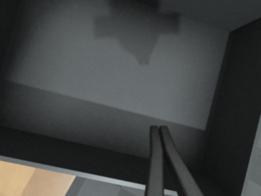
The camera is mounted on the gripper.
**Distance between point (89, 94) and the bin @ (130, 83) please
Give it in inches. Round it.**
about 2 in

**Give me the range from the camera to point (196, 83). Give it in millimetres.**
about 203 mm

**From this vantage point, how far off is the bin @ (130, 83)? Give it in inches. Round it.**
about 8 in

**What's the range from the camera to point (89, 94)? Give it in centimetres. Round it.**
about 19 cm

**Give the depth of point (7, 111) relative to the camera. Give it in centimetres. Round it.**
about 18 cm

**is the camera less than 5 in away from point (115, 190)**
nope

